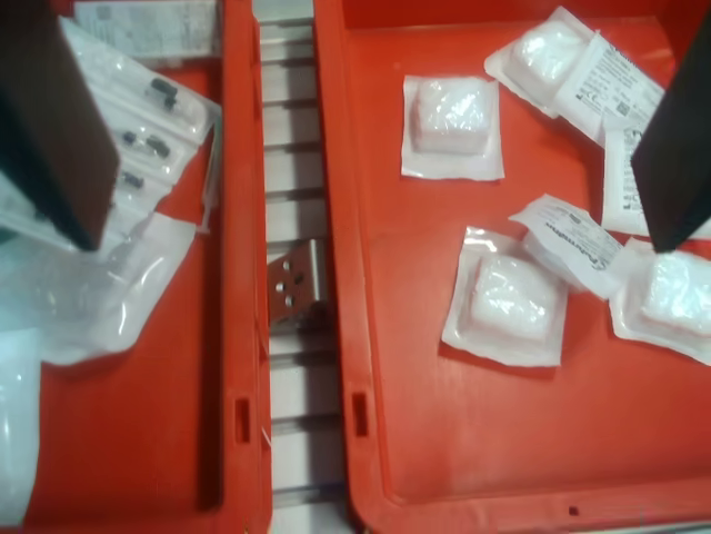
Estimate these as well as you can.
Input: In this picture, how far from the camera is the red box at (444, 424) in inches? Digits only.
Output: 15.6
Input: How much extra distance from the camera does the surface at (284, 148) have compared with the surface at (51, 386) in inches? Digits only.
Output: 3.2
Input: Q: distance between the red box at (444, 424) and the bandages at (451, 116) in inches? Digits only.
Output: 8.1
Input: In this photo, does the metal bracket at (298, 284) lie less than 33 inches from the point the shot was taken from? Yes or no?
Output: Yes
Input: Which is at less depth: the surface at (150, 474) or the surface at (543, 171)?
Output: surface at (150, 474)
